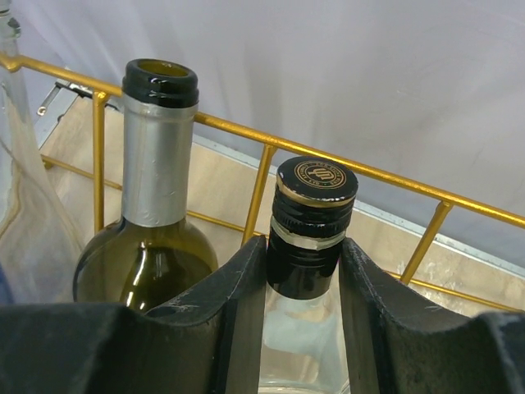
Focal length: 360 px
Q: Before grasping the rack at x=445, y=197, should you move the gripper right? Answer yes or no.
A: yes
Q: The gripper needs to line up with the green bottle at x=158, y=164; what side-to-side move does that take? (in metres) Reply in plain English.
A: Taken left-right from the claw, the green bottle at x=158, y=164 is located 0.061 metres to the left.
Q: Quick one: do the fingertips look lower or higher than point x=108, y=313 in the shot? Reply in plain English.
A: The fingertips are higher in the shot.
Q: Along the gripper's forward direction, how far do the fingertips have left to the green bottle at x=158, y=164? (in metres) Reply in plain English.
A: The along-axis distance from the fingertips to the green bottle at x=158, y=164 works out to 0.032 metres.
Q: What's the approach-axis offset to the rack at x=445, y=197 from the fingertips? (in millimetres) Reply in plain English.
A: Along the gripper's pointing direction, the rack at x=445, y=197 lies ahead of the fingertips by 29 millimetres.
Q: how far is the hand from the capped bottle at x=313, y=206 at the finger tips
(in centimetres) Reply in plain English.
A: The distance separating the capped bottle at x=313, y=206 from the fingertips is 4.3 centimetres.
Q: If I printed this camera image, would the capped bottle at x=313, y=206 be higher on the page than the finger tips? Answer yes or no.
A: Yes.
